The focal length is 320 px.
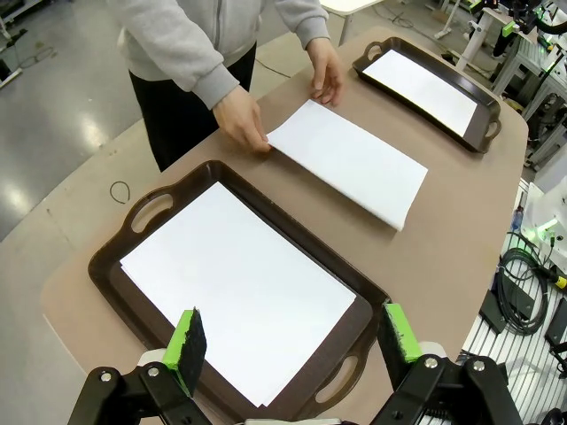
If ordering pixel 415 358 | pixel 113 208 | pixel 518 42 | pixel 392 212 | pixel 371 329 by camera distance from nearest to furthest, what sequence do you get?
pixel 415 358 < pixel 371 329 < pixel 392 212 < pixel 113 208 < pixel 518 42

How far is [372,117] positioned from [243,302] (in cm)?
48.0

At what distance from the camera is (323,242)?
0.48m

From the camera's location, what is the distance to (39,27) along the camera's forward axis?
2233 millimetres

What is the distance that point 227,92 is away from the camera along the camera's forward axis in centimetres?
49.9

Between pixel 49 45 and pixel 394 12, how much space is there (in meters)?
3.49

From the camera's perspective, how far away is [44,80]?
1831mm

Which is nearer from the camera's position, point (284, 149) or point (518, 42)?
point (284, 149)

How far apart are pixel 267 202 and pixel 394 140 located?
1.074ft

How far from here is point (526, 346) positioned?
1.927 ft

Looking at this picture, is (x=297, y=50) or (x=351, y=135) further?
(x=297, y=50)

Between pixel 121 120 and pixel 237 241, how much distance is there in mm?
1607

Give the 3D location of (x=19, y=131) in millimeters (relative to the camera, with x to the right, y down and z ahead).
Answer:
(-1772, -572, 1587)

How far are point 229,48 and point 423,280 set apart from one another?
0.61m

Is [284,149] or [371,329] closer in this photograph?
[371,329]

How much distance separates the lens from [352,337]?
441mm

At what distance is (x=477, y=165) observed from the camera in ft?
2.12

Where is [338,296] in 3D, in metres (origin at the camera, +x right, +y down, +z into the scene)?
(0.086, 0.121, 0.468)

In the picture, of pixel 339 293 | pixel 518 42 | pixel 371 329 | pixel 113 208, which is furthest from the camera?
pixel 518 42

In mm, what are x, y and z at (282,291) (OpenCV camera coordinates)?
(0, 112, 463)

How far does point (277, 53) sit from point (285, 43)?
158 mm

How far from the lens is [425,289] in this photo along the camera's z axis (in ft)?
1.62

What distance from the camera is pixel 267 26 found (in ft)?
7.61
